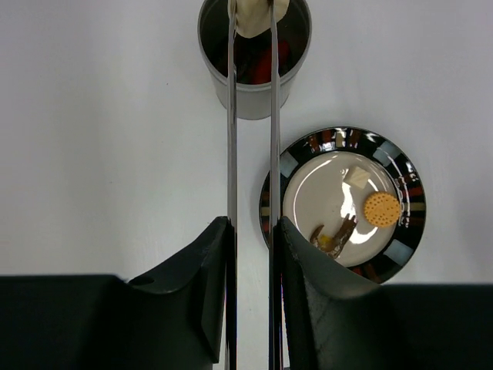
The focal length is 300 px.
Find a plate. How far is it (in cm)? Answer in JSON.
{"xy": [317, 196], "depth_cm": 41.6}
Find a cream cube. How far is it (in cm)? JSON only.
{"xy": [357, 176], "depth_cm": 40.4}
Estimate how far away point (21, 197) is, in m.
0.43
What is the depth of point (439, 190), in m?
0.42
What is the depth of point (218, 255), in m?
0.10
